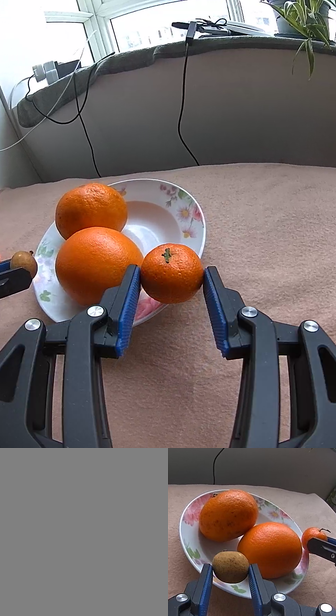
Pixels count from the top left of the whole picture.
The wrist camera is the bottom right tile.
The small brown fruit at pixel <230, 567> width?
27 mm.
Which is farther from the spot the photo was taken from, the small brown fruit at pixel <230, 567> or the floral plate at pixel <188, 534>?
The floral plate.
